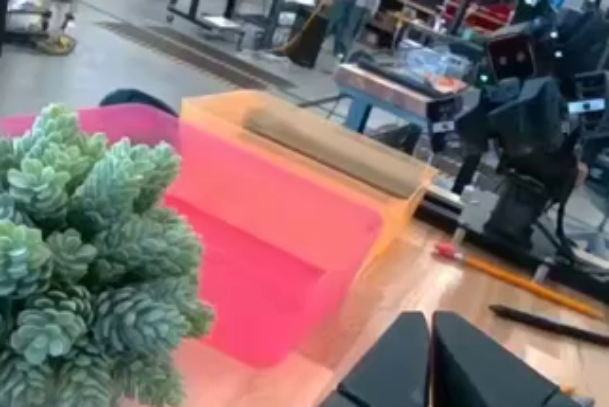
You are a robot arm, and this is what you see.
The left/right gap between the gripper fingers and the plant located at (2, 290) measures 12.9 centimetres to the left.
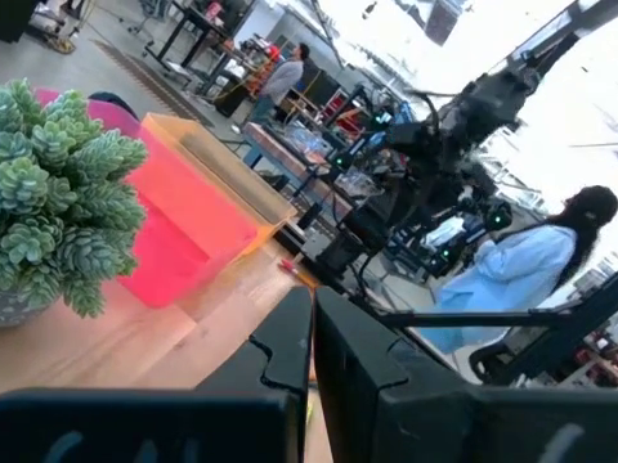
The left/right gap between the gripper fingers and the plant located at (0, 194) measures 13.2 centimetres to the left.
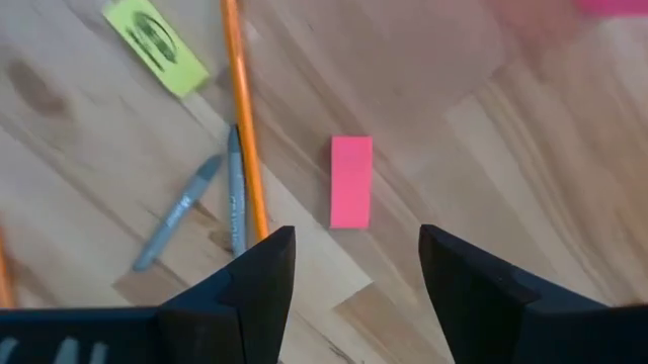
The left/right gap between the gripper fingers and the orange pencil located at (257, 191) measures 4.9 centimetres to the left.
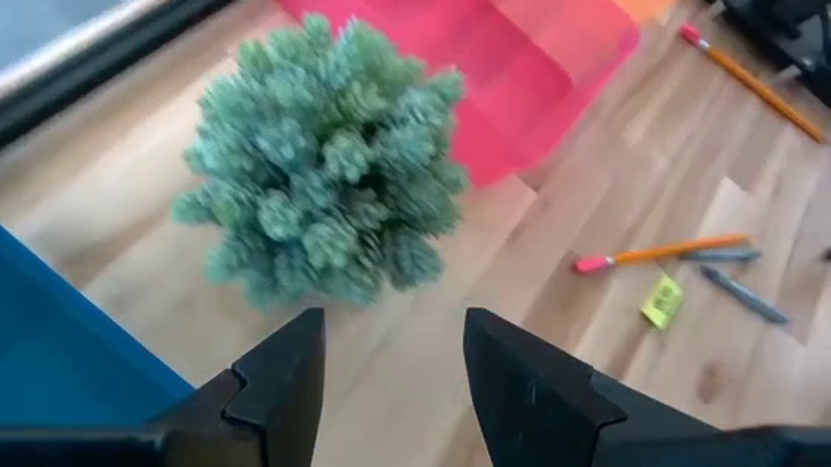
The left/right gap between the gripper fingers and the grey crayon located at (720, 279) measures 29.6 centimetres to the right.
